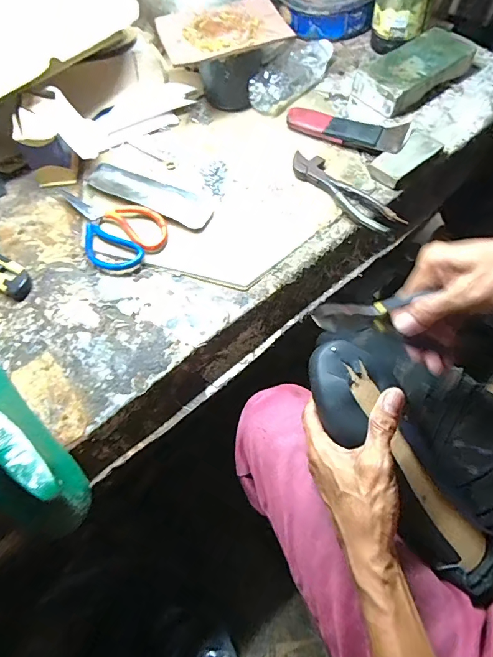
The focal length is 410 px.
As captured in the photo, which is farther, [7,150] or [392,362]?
[7,150]

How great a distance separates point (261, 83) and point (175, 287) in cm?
36.1

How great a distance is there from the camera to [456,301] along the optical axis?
331 mm

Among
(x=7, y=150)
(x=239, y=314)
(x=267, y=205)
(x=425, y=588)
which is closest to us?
(x=425, y=588)

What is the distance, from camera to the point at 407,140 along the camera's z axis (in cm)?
58.4

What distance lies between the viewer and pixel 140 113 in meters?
0.660

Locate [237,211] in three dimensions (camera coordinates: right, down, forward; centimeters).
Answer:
(-1.3, -16.4, 57.0)

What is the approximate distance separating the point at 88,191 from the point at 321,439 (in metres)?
0.463

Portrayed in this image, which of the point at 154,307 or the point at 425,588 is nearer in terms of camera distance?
the point at 425,588

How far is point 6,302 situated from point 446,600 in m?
0.578

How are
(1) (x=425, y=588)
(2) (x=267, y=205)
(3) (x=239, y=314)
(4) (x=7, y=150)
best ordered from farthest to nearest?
1. (4) (x=7, y=150)
2. (2) (x=267, y=205)
3. (3) (x=239, y=314)
4. (1) (x=425, y=588)

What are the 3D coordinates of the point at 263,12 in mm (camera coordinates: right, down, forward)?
(26, -471, 609)

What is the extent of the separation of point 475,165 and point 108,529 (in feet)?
3.134

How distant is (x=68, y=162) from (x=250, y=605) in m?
0.844

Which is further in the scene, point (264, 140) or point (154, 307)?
point (264, 140)

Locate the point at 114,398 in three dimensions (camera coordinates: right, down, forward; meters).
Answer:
(-0.142, 0.075, 0.439)

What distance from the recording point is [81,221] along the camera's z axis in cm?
57.2

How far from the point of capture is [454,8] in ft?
2.795

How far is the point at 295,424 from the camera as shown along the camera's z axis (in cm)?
46.6

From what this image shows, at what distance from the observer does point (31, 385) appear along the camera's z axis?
0.451 meters

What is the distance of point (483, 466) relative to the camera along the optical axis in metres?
0.417

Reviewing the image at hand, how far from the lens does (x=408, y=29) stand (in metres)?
0.654

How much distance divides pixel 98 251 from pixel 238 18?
41.5cm
